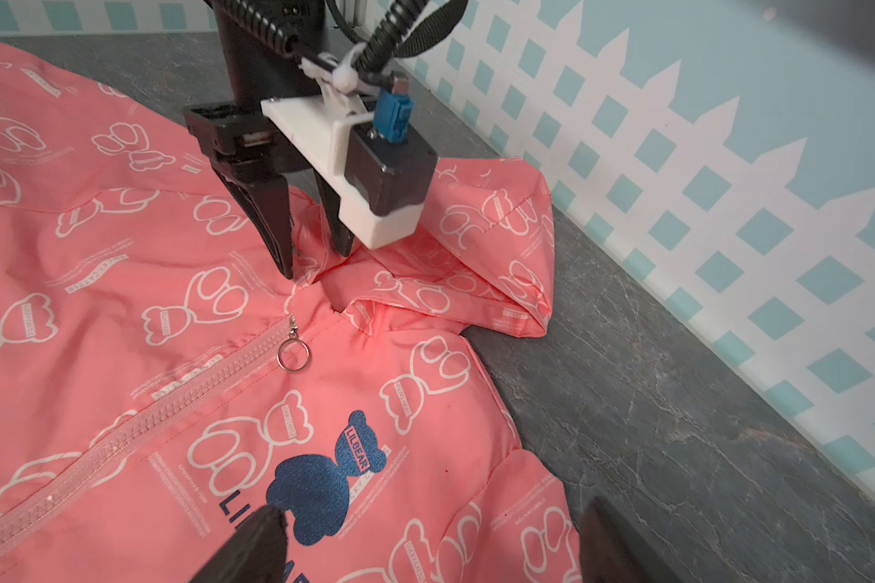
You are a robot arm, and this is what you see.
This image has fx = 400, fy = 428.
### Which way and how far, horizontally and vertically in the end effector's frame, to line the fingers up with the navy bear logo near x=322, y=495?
2.4 inches left, 4.0 inches down

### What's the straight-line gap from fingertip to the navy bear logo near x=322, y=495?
6.0 inches

